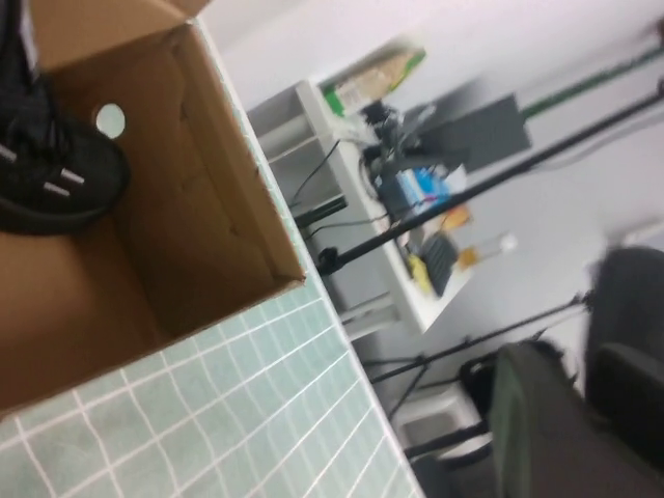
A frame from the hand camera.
Operator: How far away does pixel (510,20) sit from the point where this was shot?
Robot: 4.7 ft
Operator: How far is pixel (571,278) from where the picture was taken?
Robot: 8.0 ft
Operator: How far are pixel (107,425) and pixel (571,278) from each other?
Robot: 7.6 ft
Operator: camera distance: pixel (107,425) less than pixel (432,57)? (yes/no)
Robot: yes
Operator: Please report the distance between the lens and pixel (228,46).
Robot: 3.1 ft
Operator: From the camera, how far is pixel (415,193)?
Robot: 4.5 ft
